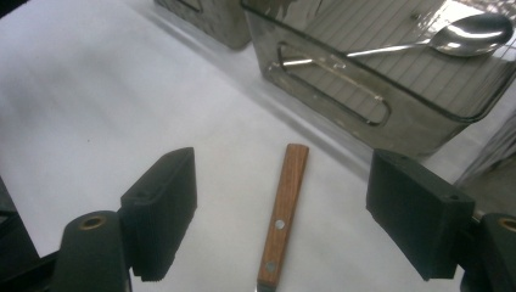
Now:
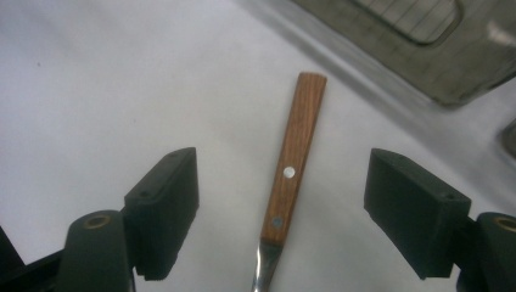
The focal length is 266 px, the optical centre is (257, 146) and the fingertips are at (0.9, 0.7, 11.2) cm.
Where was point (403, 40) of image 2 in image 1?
[362, 121]
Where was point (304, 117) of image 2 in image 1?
[291, 179]
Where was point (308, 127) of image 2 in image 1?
[294, 187]
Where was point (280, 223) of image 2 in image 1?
[273, 267]
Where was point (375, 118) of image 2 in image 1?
[350, 178]
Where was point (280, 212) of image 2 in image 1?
[272, 258]
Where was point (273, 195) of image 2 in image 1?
[267, 243]
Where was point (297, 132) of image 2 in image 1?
[286, 191]
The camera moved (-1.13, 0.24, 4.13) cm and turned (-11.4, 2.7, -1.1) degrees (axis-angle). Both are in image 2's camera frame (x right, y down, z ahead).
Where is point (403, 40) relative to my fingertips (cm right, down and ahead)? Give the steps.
Match in image 1: (362, 121)
Lens distortion: small
With the camera's turn undone = (362, 121) rotated by (11.4, -2.7, 1.1) degrees = (352, 69)
Disparity in x = 352 - 403 = -51 px
Pixels from centre = 352 - 257 = 95 px
Depth = (focal length * move right - pixels from centre * move ahead) / disparity = (266 * (-1.13) - 95 * 4.13) / (-51) = (-300.58 - 392.35) / (-51) = -692.93 / (-51) = 13.6 cm
Right of the camera = (x - centre x) * depth / focal length = (403 - 257) * 13.6 / 266 = 7.5 cm
Down from the camera = (y - centre y) * depth / focal length = (40 - 146) * 13.6 / 266 = -5.4 cm
From the fingertips = (right, down, depth) - fingertips = (7.5, -5.4, 13.6) - (0.9, 0.7, 11.2) = (6.6, -6.1, 2.4) cm
Would closing now pinch that exact spot? no
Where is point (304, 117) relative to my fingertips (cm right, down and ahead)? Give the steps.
Match in image 1: (291, 179)
Lens distortion: small
With the camera's turn undone = (291, 179) rotated by (11.4, -2.7, 1.1) degrees = (278, 126)
Disparity in x = 278 - 304 = -26 px
Pixels from centre = 278 - 257 = 21 px
Depth = (focal length * move right - pixels from centre * move ahead) / disparity = (266 * (-1.13) - 21 * 4.13) / (-26) = (-300.58 - 86.73) / (-26) = -387.31 / (-26) = 14.9 cm
Right of the camera = (x - centre x) * depth / focal length = (304 - 257) * 14.9 / 266 = 2.6 cm
Down from the camera = (y - centre y) * depth / focal length = (117 - 146) * 14.9 / 266 = -1.6 cm
From the fingertips = (right, down, depth) - fingertips = (2.6, -1.6, 14.9) - (0.9, 0.7, 11.2) = (1.7, -2.3, 3.7) cm
Would closing now pinch that exact spot? no
